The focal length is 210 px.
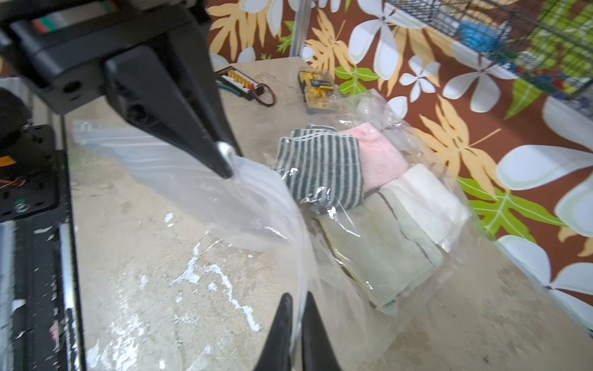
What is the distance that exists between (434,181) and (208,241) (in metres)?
0.496

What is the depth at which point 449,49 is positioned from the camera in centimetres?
45.7

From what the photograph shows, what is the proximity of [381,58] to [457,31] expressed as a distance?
281 mm

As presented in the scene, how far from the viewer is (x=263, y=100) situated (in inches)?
24.02

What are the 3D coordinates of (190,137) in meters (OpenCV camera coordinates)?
(-0.061, -0.026, 0.121)

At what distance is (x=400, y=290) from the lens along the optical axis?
0.369 m

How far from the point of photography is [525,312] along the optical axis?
0.392 meters

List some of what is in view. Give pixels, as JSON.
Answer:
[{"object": "vacuum bag", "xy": [250, 198]}]

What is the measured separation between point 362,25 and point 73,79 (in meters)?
0.707

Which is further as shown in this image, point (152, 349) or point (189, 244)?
point (189, 244)

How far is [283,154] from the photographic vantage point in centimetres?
45.9

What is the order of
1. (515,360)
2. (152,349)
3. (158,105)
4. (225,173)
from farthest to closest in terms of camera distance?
(515,360) > (152,349) > (225,173) > (158,105)

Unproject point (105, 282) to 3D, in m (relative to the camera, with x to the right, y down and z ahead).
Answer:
(-0.273, 0.130, 0.299)

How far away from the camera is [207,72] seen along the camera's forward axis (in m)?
0.122

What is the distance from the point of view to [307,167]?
17.11 inches

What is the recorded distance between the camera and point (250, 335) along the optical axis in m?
0.295

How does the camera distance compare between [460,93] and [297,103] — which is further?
[297,103]

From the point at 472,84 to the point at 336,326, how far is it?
0.576 metres
